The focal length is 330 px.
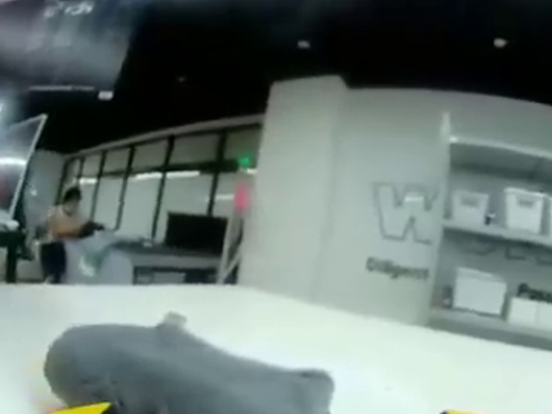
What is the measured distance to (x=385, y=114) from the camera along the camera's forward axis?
9.060 ft

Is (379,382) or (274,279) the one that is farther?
(274,279)

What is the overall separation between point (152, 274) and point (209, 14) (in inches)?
88.19

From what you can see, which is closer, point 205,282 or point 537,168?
point 537,168

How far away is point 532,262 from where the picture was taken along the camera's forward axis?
1934 mm

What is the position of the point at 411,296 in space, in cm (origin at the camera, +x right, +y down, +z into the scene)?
(108.1, 67.4, 236.2)

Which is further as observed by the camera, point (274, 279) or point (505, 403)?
point (274, 279)

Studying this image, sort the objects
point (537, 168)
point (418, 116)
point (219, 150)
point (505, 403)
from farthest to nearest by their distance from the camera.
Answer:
point (219, 150) → point (418, 116) → point (537, 168) → point (505, 403)

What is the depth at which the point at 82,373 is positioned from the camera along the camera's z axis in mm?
163

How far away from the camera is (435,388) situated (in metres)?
0.369

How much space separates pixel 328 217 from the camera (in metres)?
2.750

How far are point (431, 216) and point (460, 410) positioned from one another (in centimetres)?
236.5

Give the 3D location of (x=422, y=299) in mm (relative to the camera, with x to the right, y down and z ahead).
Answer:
(1161, 690, 2319)

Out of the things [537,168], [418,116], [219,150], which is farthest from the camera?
[219,150]

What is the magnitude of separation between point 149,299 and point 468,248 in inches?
92.91

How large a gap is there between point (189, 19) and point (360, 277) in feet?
8.987

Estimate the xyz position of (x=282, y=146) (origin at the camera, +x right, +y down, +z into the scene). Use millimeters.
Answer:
(57, -546, 2930)

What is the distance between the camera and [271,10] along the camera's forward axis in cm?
233.5

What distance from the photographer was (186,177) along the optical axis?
424.4 centimetres

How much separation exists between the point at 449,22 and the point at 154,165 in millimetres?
4143

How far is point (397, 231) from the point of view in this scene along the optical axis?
2524 mm

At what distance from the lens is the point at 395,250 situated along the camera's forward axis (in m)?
2.496

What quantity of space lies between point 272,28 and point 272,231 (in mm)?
1806
